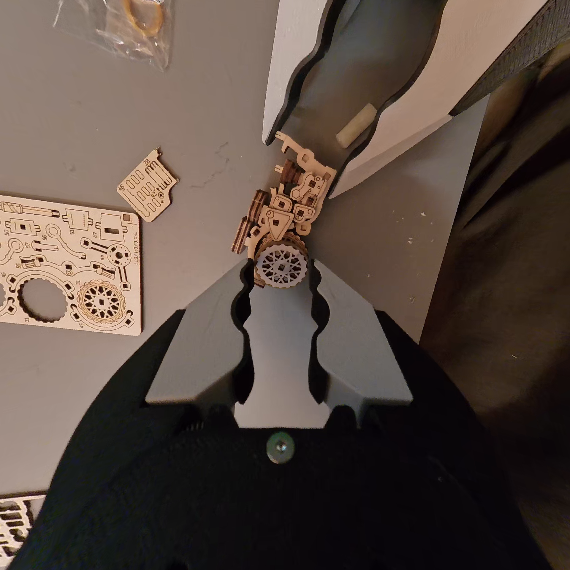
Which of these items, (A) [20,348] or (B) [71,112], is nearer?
(B) [71,112]

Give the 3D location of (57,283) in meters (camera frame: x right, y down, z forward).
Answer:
(-0.161, -0.001, 0.170)

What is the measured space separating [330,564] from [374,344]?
54mm

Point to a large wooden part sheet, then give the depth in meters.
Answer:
[68,265], 0.167 meters

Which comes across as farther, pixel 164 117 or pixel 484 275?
pixel 484 275

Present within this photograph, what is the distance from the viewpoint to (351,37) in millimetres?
139

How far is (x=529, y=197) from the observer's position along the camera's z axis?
0.164 metres

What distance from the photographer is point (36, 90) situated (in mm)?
140

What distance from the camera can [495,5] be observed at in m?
0.073

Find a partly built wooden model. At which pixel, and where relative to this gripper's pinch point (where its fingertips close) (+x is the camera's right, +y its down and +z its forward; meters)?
[286,213], offset (0.001, -0.026, -0.018)

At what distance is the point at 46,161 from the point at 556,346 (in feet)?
1.115

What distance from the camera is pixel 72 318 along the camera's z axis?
6.96 inches

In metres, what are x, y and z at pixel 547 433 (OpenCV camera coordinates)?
(0.162, 0.092, 0.147)

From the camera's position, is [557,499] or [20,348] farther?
[20,348]

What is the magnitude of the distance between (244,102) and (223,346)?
148mm

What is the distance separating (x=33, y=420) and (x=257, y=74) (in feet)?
1.034

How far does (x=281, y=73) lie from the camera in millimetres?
106

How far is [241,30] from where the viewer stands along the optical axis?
13.6cm

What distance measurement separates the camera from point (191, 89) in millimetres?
143

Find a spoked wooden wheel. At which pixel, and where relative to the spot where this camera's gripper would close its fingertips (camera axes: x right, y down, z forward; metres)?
(282, 268), offset (-0.002, 0.004, 0.002)
